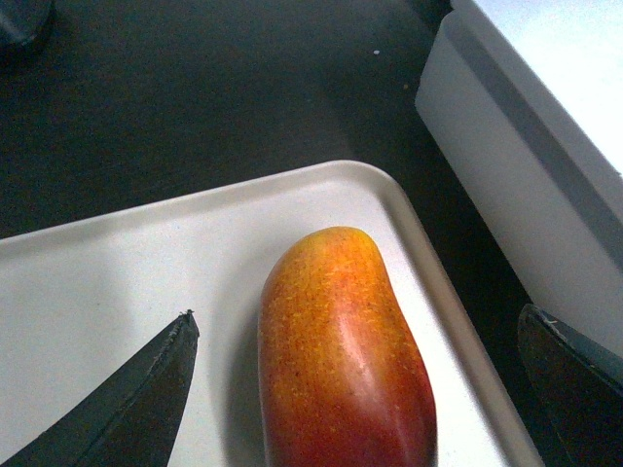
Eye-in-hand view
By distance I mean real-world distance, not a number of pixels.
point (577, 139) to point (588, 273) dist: 46mm
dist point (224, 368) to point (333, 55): 220mm
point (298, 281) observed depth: 135mm
